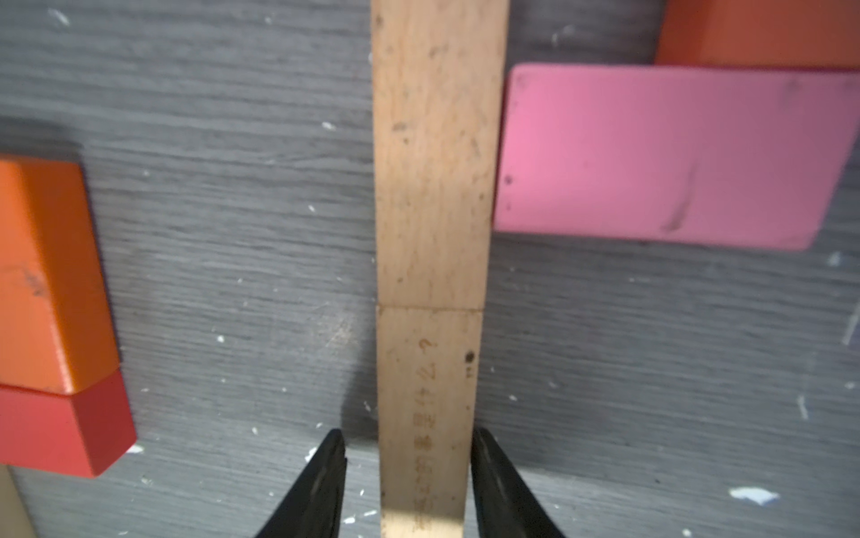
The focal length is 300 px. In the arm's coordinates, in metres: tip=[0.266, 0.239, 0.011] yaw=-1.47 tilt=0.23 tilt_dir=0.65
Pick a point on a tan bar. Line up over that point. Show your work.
Tan bar: pixel (427, 396)
Spot straight below the gripper: (416, 442)
Offset right in the image ≈ 0.004 m
Offset up in the image ≈ 0.031 m
Image right, in the arm's axes = (cos(yaw), sin(yaw)) = (cos(-1.47), sin(-1.47)) = (0.101, -0.995)
Image up, in the arm's axes = (-sin(yaw), cos(yaw)) = (0.995, 0.101)
Move = offset right × image right + offset up × image up = 0.004 × (0.101, -0.995) + 0.031 × (0.995, 0.101) = (0.031, -0.001) m
Target = tip + move = (0.266, 0.239) + (0.031, -0.001) = (0.297, 0.238) m
Length of the move = √(0.031² + (-0.001)²) = 0.031 m
Lined up before the move (within 0.02 m)? 0.031 ≥ 0.02, so no
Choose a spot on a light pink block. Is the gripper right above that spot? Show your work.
Light pink block: pixel (675, 153)
Spot straight below the gripper: (416, 442)
Offset right in the image ≈ 0.049 m
Offset up in the image ≈ 0.079 m
Image right, in the arm's axes = (cos(yaw), sin(yaw)) = (cos(-1.47), sin(-1.47)) = (0.101, -0.995)
Image up, in the arm's axes = (-sin(yaw), cos(yaw)) = (0.995, 0.101)
Move = offset right × image right + offset up × image up = 0.049 × (0.101, -0.995) + 0.079 × (0.995, 0.101) = (0.084, -0.041) m
Target = tip + move = (0.266, 0.239) + (0.084, -0.041) = (0.350, 0.198) m
Length of the move = √(0.084² + (-0.041)²) = 0.093 m
Lined up (within 0.02 m)? 0.093 ≥ 0.02, so no
